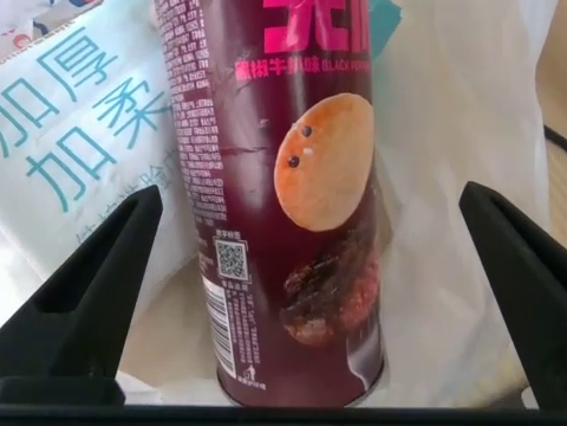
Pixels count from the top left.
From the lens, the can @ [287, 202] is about 11 centimeters away.
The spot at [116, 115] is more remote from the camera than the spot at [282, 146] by 4 centimeters.
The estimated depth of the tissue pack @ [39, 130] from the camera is 14 centimeters.
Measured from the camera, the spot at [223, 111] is 10 centimeters away.
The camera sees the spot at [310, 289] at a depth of 11 centimeters.
